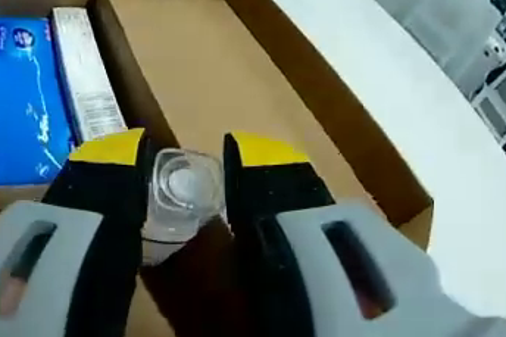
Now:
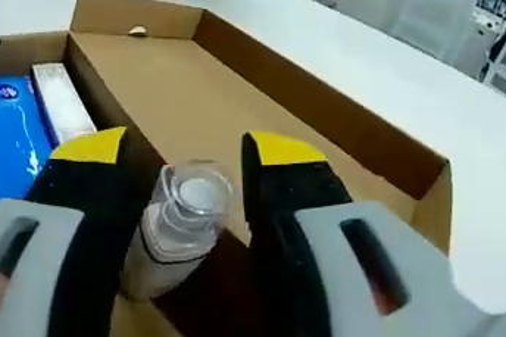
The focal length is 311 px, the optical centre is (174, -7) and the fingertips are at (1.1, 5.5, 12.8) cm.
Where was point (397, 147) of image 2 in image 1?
[385, 156]
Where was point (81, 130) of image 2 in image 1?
[98, 95]
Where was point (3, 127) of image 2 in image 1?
[15, 81]
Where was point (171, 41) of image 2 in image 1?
out of view
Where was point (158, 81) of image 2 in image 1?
[185, 48]
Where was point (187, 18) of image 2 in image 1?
out of view
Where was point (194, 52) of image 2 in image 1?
[224, 13]
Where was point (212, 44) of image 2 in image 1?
[242, 8]
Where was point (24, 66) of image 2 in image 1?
[44, 8]
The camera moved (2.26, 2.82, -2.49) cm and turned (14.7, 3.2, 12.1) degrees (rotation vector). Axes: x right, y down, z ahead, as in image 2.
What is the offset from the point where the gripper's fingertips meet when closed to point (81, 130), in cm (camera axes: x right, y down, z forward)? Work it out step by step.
Match in image 1: (98, 95)
Lens distortion: too large to triangulate
Depth by eye: about 18.1 cm
Right of the camera: about -6.0 cm
Down from the camera: about 8.9 cm
Offset = (right, down, depth) - fingertips = (-6.0, 8.9, 18.1) - (1.1, 5.5, 12.8) = (-7.1, 3.4, 5.3) cm
Is that point where the fingertips would close? no
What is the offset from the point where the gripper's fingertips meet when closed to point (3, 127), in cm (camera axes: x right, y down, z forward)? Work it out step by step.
Match in image 1: (15, 81)
Lens distortion: too large to triangulate
Depth by eye: about 17.1 cm
Right of the camera: about -11.5 cm
Down from the camera: about 9.0 cm
Offset = (right, down, depth) - fingertips = (-11.5, 9.0, 17.1) - (1.1, 5.5, 12.8) = (-12.6, 3.5, 4.3) cm
Is that point where the fingertips would close? no
